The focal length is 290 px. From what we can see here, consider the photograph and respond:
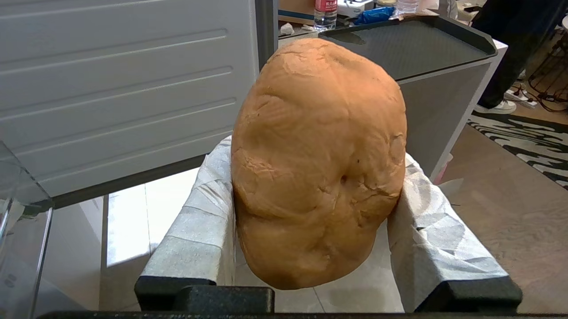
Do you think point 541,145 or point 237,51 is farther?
point 541,145

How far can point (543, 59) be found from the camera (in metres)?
2.439

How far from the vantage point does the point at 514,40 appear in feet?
5.537

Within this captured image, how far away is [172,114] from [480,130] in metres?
2.047

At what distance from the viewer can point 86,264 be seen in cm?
86.2

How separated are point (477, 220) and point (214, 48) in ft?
4.948

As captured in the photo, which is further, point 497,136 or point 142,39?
point 497,136

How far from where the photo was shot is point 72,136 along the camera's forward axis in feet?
1.270

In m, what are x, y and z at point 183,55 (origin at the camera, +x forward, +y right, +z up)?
(0.376, -0.130, 0.141)

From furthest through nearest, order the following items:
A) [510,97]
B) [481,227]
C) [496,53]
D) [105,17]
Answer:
[510,97] > [481,227] > [496,53] > [105,17]

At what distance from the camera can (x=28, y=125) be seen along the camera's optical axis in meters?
0.356

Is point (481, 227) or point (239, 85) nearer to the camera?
point (239, 85)

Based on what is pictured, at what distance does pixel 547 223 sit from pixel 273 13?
1700 mm

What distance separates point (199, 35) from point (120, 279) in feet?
3.033

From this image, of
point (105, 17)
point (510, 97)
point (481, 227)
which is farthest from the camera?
point (510, 97)

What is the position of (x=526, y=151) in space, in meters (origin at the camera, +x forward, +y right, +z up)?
(1.736, 1.464, 0.072)

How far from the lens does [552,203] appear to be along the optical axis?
4.823 ft

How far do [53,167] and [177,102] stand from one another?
19.3 cm

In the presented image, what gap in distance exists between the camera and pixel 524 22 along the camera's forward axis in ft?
5.348

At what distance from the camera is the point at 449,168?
164.2 cm

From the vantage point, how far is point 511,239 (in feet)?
4.333

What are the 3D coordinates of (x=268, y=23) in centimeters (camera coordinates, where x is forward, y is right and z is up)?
(39.1, -2.1, 19.0)

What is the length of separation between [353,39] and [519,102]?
6.392 feet
